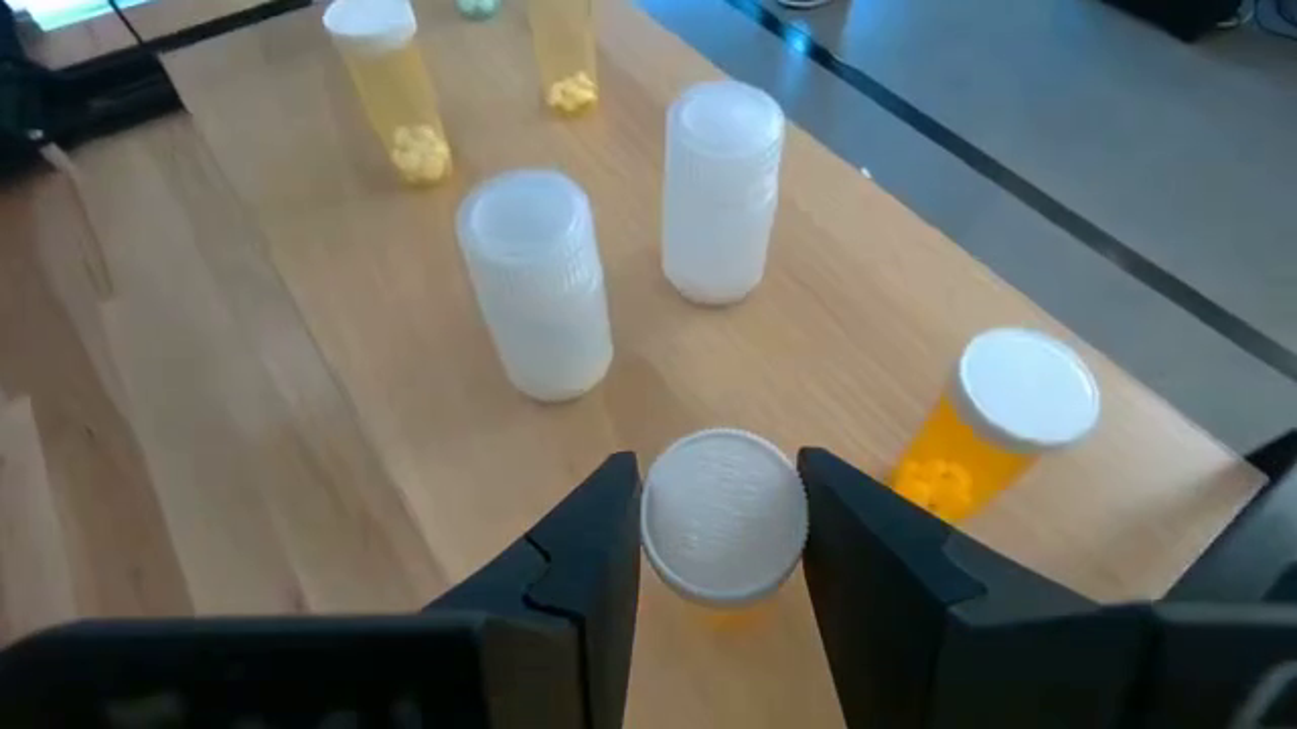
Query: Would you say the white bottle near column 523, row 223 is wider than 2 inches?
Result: no
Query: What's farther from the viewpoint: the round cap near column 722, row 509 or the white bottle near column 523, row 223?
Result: the white bottle
